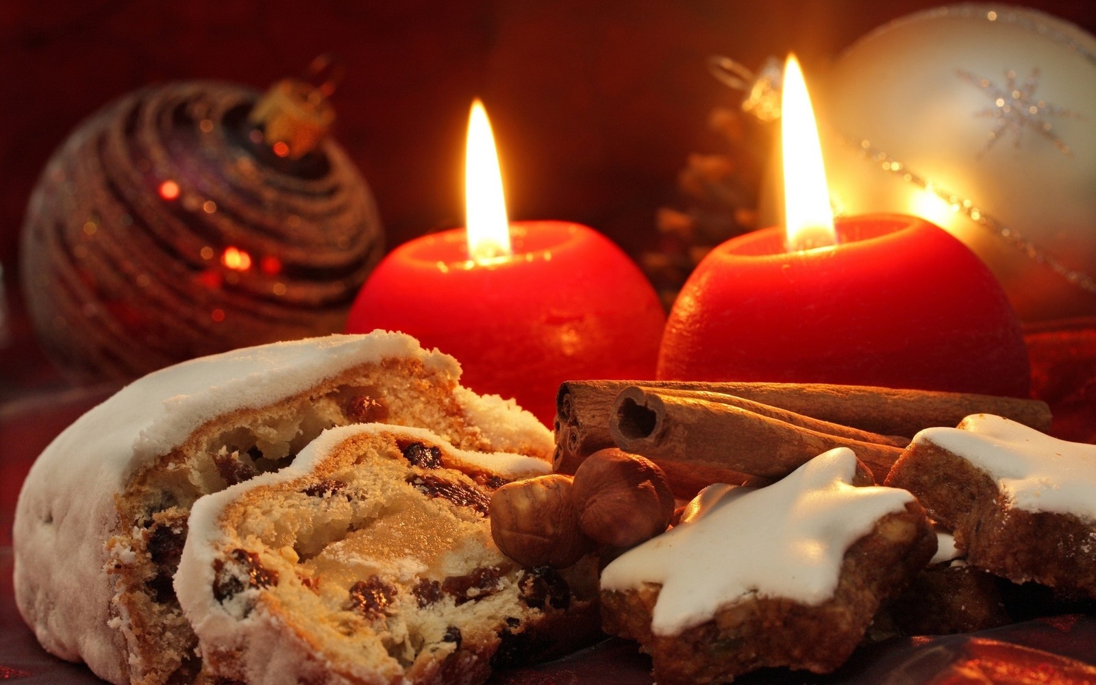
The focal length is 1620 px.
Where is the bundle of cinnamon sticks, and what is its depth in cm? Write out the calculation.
Location: (757, 425)
Edges: (556, 429), (1047, 416)
Size in pixels = sqrt((1047 - 556)^2 + (429 - 416)^2) = 491 px
Real size ≈ 7.2 cm
Distance from the camera = focal length * real size / size in pixels = 1620 * 7.2 / 491 = 23.8 cm
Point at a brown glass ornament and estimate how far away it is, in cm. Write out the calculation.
Location: (192, 233)
Edges: (25, 275), (366, 186)
Size in pixels = sqrt((366 - 25)^2 + (275 - 186)^2) = 352 px
Real size ≈ 8.9 cm
Distance from the camera = focal length * real size / size in pixels = 1620 * 8.9 / 352 = 41.0 cm
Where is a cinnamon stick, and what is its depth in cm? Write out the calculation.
Location: (810, 403)
Edges: (556, 398), (1047, 411)
Size in pixels = sqrt((1047 - 556)^2 + (411 - 398)^2) = 491 px
Real size ≈ 7.7 cm
Distance from the camera = focal length * real size / size in pixels = 1620 * 7.7 / 491 = 25.4 cm
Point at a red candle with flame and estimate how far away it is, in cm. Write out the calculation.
Location: (842, 299)
Edges: (694, 273), (1019, 329)
Size in pixels = sqrt((1019 - 694)^2 + (329 - 273)^2) = 330 px
Real size ≈ 5.4 cm
Distance from the camera = focal length * real size / size in pixels = 1620 * 5.4 / 330 = 26.5 cm
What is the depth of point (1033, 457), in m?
0.224
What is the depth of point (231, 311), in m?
0.403
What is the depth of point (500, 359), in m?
0.281
